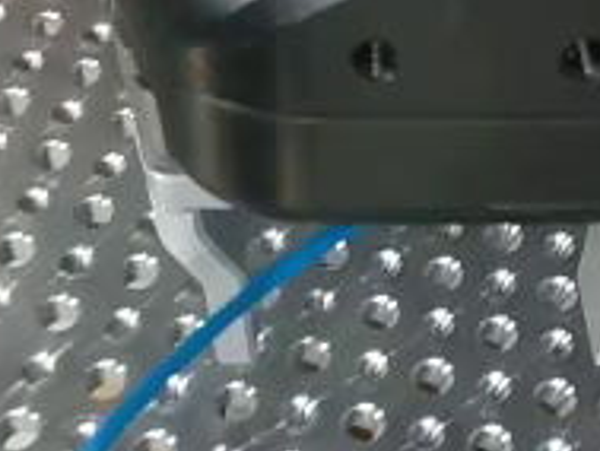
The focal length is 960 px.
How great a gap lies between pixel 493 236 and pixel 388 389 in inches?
2.02

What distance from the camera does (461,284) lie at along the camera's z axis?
0.229 meters

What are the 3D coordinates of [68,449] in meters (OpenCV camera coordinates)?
(-0.048, 0.046, 0.198)

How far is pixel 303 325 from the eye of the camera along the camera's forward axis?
22.0 cm

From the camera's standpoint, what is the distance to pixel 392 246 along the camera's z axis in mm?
234

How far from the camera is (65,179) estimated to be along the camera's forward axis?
9.39 inches

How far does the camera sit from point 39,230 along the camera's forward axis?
229 mm

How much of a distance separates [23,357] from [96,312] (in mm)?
18

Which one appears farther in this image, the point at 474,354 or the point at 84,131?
the point at 84,131

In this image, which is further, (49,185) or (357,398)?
(49,185)

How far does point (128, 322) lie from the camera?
21.7 centimetres

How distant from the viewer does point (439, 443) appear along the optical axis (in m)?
0.205

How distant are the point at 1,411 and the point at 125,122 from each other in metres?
0.082

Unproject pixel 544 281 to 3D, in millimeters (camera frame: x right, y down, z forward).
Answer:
(59, 13, 232)

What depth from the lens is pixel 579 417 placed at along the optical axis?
0.211 m

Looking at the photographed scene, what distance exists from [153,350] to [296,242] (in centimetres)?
4.3

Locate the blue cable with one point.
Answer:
(128, 420)

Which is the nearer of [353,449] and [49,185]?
[353,449]
